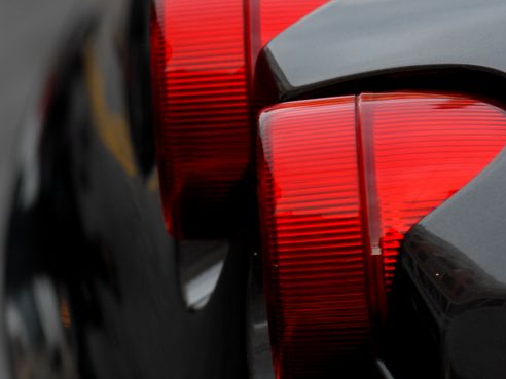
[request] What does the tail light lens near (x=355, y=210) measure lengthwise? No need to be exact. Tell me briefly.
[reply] It's 6 in long.
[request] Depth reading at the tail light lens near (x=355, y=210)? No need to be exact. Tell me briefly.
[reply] I'd estimate 46 in.
